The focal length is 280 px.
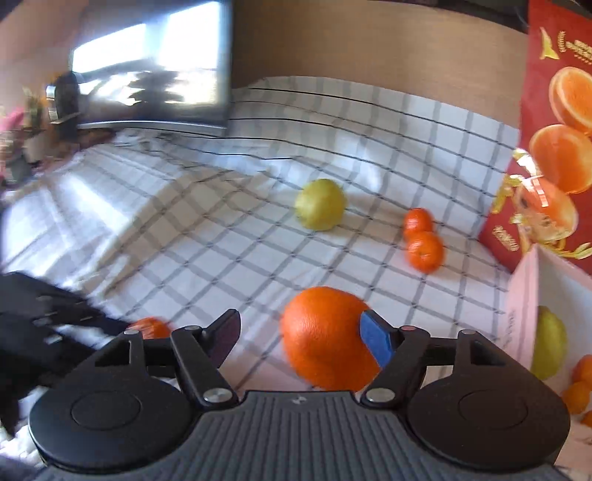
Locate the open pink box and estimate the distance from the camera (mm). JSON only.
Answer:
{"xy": [525, 314], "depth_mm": 175}

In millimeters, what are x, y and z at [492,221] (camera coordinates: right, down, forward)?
(248, -38, 291)

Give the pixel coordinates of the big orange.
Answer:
(326, 339)

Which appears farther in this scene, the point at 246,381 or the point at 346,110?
the point at 346,110

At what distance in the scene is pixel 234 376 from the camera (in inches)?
7.93

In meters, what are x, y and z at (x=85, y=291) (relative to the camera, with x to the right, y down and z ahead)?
(-0.252, 0.048, 0.252)

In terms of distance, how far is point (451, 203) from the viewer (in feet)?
1.062

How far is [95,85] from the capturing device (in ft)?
1.696

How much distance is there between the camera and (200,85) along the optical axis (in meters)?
0.337

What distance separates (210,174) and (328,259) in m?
0.226

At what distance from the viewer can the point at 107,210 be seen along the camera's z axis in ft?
1.125

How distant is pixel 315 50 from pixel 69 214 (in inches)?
20.37

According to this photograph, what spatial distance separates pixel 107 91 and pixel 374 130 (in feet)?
2.166

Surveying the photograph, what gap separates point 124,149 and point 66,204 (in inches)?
6.82

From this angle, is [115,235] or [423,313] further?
[115,235]

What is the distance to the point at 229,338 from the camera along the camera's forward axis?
112 millimetres

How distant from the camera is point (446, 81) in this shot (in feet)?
0.917

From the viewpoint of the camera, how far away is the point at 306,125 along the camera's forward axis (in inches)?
15.12

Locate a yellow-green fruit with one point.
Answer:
(549, 348)

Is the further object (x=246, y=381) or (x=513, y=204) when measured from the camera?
(x=513, y=204)

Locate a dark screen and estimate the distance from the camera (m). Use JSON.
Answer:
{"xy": [155, 73], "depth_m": 0.380}
